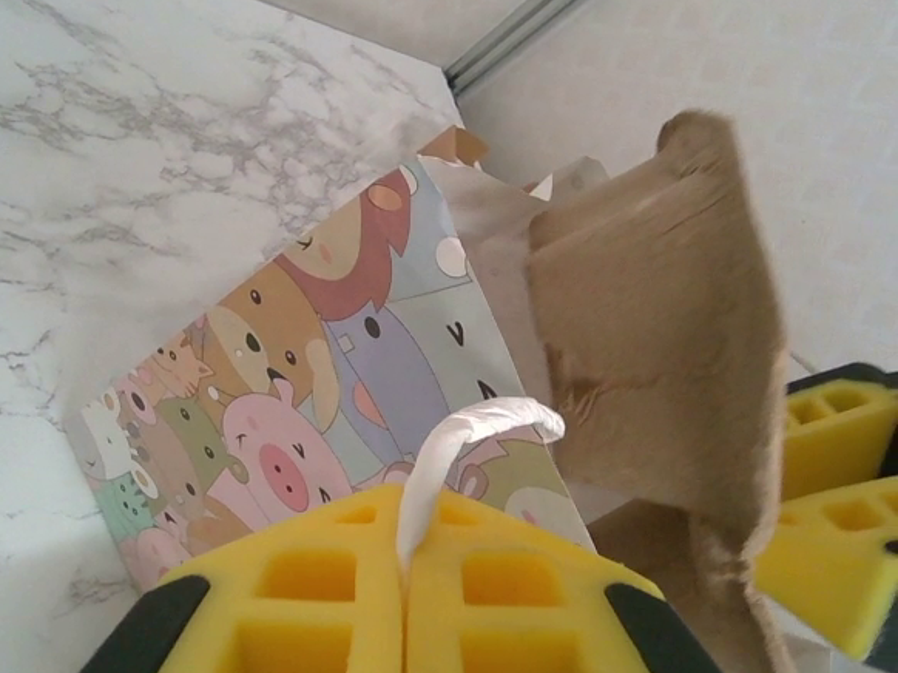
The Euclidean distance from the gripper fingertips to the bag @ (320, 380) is 3.3 in.
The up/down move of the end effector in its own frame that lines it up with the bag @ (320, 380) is 1.0 in down.
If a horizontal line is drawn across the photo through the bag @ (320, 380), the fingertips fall below it.
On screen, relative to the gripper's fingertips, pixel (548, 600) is lower.
